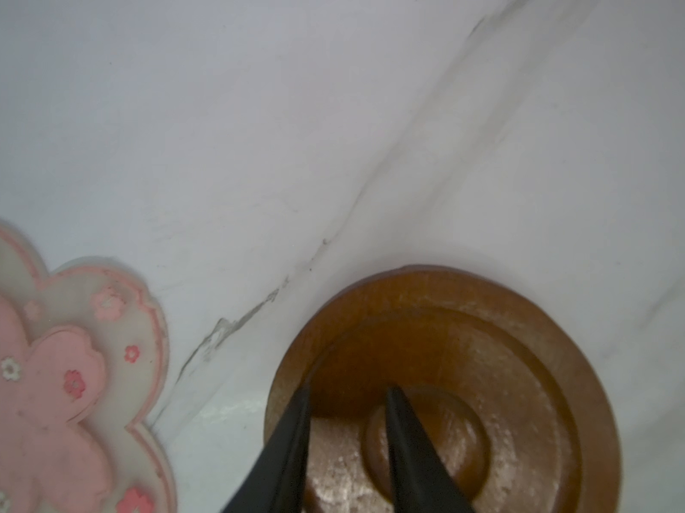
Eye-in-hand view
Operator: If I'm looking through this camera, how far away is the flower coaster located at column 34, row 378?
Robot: Approximately 126 mm.
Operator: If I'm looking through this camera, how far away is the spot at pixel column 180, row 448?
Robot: Approximately 119 mm.
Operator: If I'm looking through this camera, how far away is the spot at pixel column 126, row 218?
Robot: Approximately 115 mm.
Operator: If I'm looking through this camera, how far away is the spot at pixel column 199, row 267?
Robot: Approximately 112 mm.
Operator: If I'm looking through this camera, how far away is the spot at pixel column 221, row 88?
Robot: Approximately 105 mm.
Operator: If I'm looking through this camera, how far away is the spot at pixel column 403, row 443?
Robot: Approximately 72 mm.
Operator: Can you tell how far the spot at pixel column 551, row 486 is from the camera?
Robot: Approximately 84 mm.
